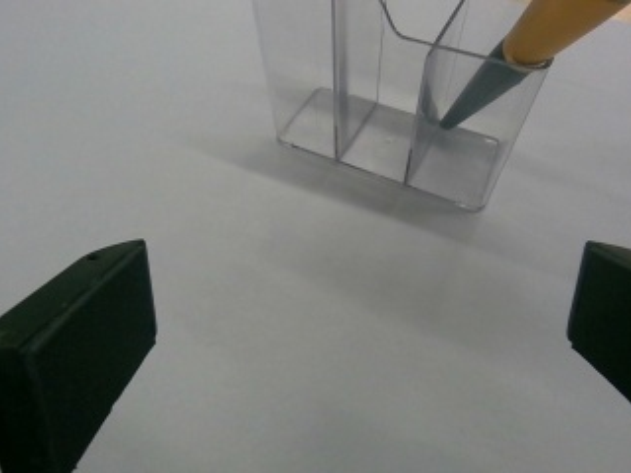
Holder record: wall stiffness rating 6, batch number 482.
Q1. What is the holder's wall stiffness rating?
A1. The holder's wall stiffness rating is 6.

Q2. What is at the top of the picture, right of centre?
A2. It is a clear plastic holder divided into compartments.

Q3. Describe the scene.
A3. A clear, divided plastic holder stands on a white surface, with a yellow-orange and dark grey tapered object leaning in its right compartment. Two dark gripper fingers reach in from the left and right edges. The area between the fingers is empty.

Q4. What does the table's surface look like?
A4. Plain white with soft shadows

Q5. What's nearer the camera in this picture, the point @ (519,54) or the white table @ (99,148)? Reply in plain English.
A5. The point @ (519,54) is in front.

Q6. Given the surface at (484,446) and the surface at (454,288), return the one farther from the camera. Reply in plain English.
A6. Looks like the surface at (454,288).

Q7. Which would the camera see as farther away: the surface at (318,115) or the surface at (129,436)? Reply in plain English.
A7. The surface at (318,115) is the farther one.

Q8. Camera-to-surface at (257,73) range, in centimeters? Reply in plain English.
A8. It's about 30.0cm away.

